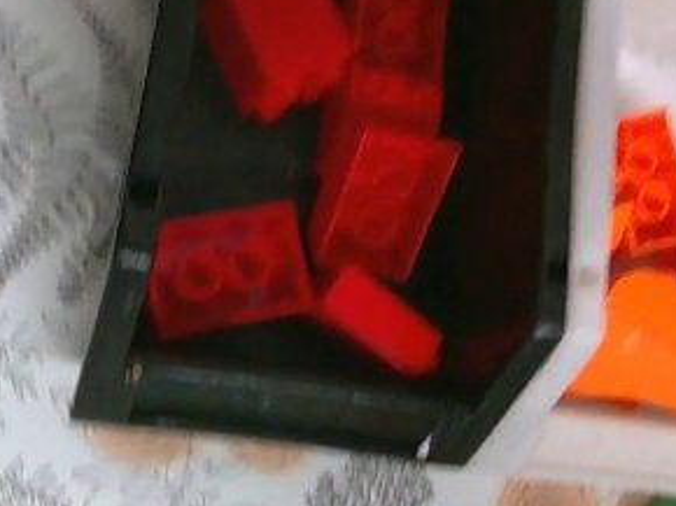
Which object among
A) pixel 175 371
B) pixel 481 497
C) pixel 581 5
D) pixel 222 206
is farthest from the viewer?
pixel 481 497

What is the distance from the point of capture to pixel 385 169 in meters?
0.28

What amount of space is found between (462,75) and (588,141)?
0.07 metres

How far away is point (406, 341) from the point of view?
0.902 ft

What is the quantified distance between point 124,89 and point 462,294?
12.6 cm

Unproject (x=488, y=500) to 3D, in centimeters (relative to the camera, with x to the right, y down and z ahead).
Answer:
(5.1, 8.5, 31.7)

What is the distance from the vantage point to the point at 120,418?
0.800 ft

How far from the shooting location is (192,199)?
0.949ft

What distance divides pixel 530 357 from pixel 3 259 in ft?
0.52

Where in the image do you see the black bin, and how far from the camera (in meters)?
[257,399], 0.253 meters

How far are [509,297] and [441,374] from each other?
3.7 centimetres

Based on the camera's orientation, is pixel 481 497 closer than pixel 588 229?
No

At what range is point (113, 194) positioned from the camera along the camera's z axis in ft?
0.93

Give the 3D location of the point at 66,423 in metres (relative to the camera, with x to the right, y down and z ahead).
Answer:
(-0.082, 0.051, 0.271)

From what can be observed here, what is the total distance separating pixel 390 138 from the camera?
0.27 meters

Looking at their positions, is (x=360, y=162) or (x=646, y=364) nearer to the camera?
(x=360, y=162)

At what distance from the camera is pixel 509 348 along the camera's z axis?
0.830 feet

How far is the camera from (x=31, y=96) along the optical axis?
11.00 inches
